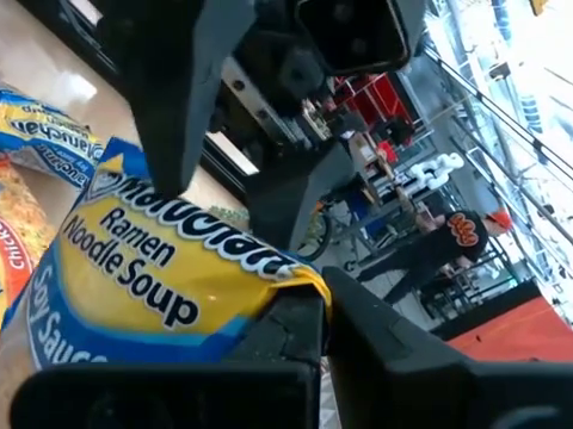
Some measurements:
Operator: Tell me the distance from the viewpoint to the surface at (290, 110). I need it in centimetres.
Robot: 19.5 centimeters
Operator: From the camera's point of view, which is nearer: the surface at (142, 337) or the surface at (444, 44)?
Robot: The surface at (142, 337)
Operator: For this image, determine the depth of the surface at (352, 197). I need it in centimetres.
Robot: 401.7 centimeters
Operator: What's the camera's distance to the surface at (209, 33), in centimetres?
Robot: 13.1 centimeters
